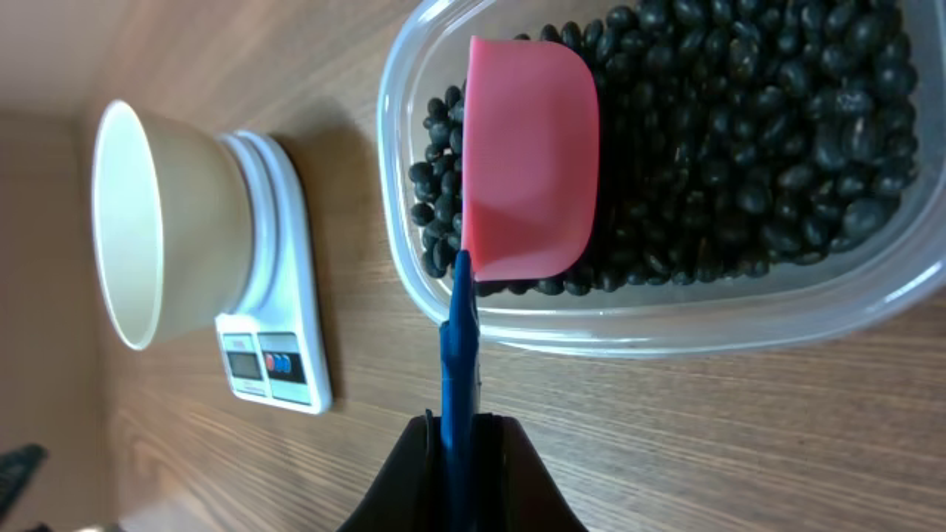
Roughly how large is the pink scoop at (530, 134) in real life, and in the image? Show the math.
Physical size ≈ 6.6 cm
Edges: (530, 42), (530, 278)
Size in pixels = 278 - 42 = 236 px
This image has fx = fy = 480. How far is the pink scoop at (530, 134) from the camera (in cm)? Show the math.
Distance from the camera = focal length × physical size / size in pixels = 480 × 6.6 / 236 = 13.4 cm
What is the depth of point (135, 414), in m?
0.77
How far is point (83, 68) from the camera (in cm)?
74.2
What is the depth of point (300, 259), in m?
0.34
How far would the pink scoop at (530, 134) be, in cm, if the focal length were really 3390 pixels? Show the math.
Distance from the camera = focal length × physical size / size in pixels = 3390 × 6.6 / 236 = 94.8 cm
